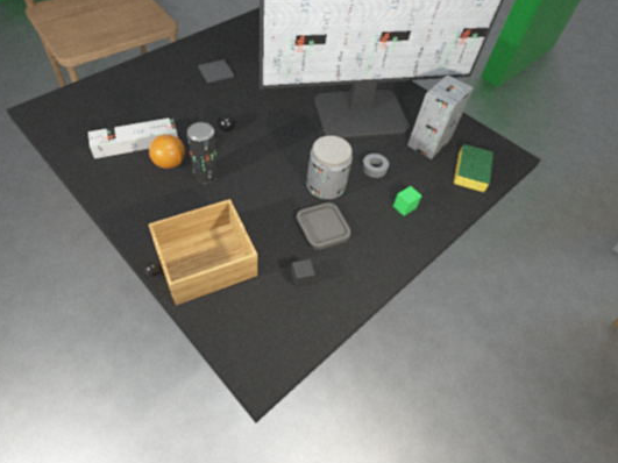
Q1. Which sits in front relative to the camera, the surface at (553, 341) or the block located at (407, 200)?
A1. The block located at (407, 200).

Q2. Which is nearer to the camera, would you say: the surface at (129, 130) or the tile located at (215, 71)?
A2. The surface at (129, 130).

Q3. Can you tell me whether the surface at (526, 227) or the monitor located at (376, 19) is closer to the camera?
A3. The monitor located at (376, 19).

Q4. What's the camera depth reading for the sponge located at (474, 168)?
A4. About 105.5 cm.

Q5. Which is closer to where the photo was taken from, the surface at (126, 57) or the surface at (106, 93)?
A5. The surface at (106, 93).

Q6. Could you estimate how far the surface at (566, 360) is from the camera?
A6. About 150.0 cm.

